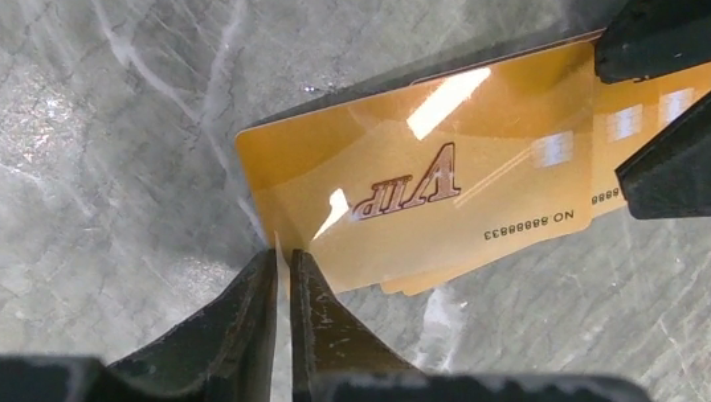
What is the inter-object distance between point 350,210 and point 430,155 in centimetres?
2.5

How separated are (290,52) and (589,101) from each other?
0.079 m

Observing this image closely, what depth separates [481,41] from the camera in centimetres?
13.9

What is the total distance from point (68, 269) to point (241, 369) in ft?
0.267

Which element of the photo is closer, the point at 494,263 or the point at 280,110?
the point at 280,110

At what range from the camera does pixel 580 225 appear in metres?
0.173

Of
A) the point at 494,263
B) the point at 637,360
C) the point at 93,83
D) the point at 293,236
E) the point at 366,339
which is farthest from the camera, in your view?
the point at 637,360

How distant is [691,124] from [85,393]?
0.103 metres

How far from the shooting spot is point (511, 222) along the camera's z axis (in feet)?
0.542

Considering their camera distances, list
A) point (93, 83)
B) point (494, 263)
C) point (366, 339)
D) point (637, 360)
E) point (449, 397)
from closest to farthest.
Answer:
point (449, 397)
point (366, 339)
point (93, 83)
point (494, 263)
point (637, 360)

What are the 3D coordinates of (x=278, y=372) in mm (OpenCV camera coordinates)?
(-23, 51, 171)

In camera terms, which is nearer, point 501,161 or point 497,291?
point 501,161

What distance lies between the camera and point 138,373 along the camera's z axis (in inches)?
2.67

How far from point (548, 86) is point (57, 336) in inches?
5.57

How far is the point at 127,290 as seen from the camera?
0.469 ft

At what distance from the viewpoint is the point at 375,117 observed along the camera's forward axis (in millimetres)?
138

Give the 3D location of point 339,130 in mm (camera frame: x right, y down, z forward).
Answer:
(-4, -17, 138)

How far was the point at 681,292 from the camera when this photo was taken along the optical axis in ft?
0.676

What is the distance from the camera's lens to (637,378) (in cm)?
22.4

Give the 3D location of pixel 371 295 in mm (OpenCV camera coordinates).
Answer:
(4, 27, 167)

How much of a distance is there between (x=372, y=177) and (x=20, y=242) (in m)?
0.087

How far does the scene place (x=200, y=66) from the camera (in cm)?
12.2

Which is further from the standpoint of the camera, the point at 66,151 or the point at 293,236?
the point at 293,236
